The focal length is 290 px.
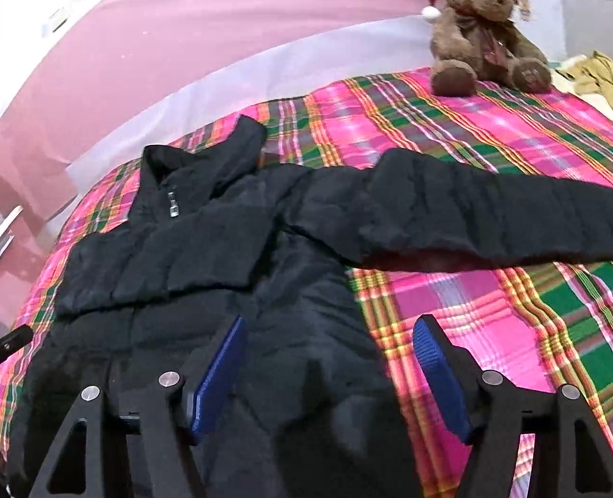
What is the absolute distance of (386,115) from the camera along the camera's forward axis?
553 millimetres

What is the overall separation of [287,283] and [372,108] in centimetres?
51.0

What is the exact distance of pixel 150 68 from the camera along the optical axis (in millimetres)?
684

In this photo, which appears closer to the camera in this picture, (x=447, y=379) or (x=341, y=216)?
(x=447, y=379)

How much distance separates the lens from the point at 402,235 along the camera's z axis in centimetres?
23.4

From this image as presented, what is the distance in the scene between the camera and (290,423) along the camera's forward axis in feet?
0.535

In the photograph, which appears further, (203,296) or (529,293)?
(203,296)

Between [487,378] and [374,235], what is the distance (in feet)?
0.638

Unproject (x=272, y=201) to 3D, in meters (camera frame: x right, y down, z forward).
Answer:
(-0.043, -0.059, 0.362)

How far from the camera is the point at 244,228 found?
296 mm

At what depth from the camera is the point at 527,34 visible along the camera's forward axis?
1.819 feet

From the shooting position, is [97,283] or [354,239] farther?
[97,283]

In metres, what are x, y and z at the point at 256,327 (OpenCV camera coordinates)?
(-0.041, 0.064, 0.230)

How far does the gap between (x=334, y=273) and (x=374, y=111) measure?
1.557ft

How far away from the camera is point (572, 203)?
214 millimetres

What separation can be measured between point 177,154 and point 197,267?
14.59 inches

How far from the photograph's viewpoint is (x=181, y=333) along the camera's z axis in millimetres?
247

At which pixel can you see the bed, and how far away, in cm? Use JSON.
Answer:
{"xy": [568, 306], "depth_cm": 16.9}
